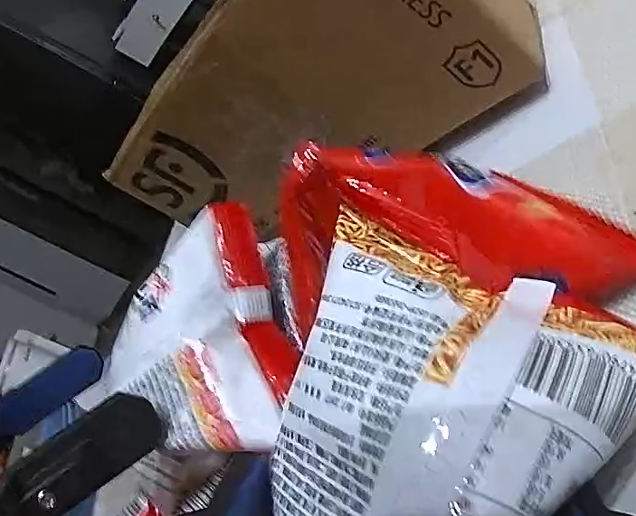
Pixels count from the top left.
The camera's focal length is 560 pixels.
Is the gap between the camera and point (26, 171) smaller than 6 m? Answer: yes
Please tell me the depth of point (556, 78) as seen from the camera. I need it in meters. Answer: approximately 0.206 m
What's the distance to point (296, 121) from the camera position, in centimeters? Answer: approximately 23.4 cm
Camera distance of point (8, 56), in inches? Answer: approximately 75.4 in
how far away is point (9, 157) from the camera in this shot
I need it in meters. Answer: approximately 2.501 m
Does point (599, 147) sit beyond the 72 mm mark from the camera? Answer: yes
